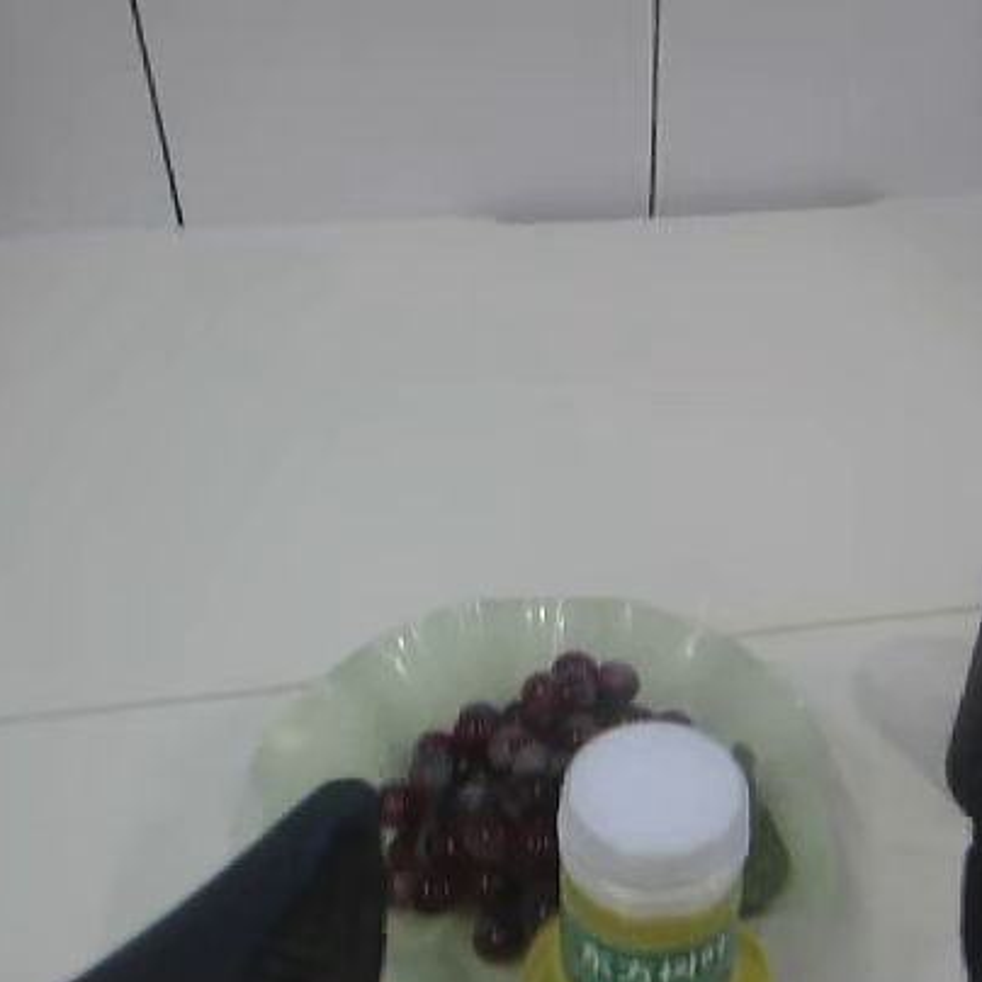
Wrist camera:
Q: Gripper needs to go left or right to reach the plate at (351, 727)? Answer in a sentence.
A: Horizontally, the plate at (351, 727) is offset from the gripper to the left.
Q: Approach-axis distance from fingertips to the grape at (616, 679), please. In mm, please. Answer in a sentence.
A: The grape at (616, 679) lies ahead of the gripper tips, along the gripper axis, by 319 millimeters.
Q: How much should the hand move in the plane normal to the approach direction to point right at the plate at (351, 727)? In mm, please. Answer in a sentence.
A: Aligning the claw with the plate at (351, 727) in the tool frame takes 125 millimeters left and 169 millimeters down.
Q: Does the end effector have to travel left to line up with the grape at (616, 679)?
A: yes
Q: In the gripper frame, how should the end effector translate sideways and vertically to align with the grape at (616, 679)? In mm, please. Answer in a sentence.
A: The sideways and vertical offset from the gripper's axis to the grape at (616, 679) is 19 millimeters left and 146 millimeters down.
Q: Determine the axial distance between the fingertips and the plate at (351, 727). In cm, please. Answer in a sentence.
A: Counting only the direction the gripper points, the plate at (351, 727) is ahead of the jaw tips by 32.1 centimeters.
